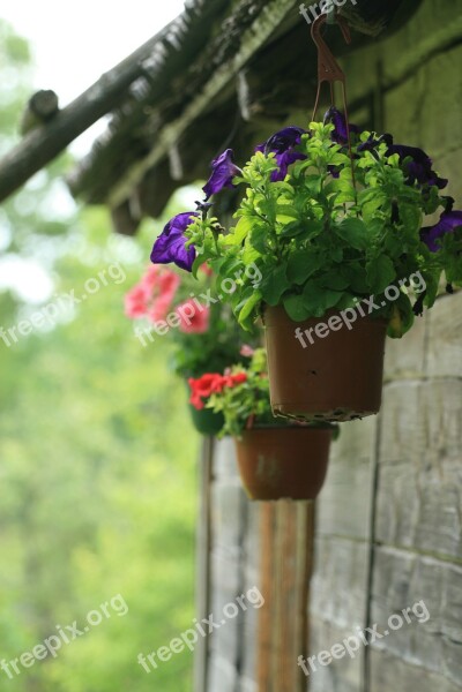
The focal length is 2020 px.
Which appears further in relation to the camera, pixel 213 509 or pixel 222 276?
pixel 213 509

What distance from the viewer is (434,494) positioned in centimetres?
571

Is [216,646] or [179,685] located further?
[179,685]

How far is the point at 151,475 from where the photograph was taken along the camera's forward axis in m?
27.2

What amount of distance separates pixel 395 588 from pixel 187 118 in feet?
8.90

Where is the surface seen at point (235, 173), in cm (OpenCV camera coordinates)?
(1, -40, 472)

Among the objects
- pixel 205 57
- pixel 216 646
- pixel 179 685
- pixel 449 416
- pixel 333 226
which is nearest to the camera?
pixel 333 226

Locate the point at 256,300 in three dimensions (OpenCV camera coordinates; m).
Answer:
(0.06, -0.10, 4.45)

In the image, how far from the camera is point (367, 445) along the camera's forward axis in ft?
21.7

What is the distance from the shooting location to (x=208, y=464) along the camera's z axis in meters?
9.69

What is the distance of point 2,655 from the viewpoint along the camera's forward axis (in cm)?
2369

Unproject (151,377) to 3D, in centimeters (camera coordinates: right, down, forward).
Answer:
(-104, 42, 2653)

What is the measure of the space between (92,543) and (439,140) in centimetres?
3514

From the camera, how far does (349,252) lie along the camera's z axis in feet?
14.1

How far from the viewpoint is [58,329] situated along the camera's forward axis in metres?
41.7

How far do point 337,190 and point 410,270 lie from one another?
0.24 m

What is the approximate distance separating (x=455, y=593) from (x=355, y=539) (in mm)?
1299

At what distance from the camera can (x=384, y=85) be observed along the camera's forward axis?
6.54 meters

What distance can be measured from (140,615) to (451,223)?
1860 centimetres

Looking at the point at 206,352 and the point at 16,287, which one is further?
the point at 16,287

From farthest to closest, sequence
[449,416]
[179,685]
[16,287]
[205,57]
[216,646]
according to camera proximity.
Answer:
[16,287] > [179,685] > [216,646] > [205,57] > [449,416]

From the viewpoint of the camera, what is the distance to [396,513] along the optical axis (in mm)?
6105

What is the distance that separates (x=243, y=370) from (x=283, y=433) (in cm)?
30
